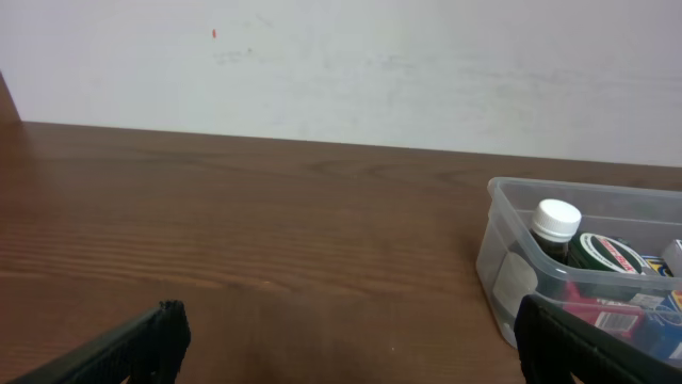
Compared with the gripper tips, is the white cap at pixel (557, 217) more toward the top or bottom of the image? Top.
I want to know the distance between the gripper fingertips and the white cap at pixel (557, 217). 22.2 cm.
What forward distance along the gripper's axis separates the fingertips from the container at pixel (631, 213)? 21.9 cm.
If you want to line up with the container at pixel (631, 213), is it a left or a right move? Right.
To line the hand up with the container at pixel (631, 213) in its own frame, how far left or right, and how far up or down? Right: 27.9 cm, down: 9.2 cm.
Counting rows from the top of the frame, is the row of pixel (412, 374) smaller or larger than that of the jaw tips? Larger.
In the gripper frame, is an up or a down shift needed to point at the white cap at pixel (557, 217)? Down.
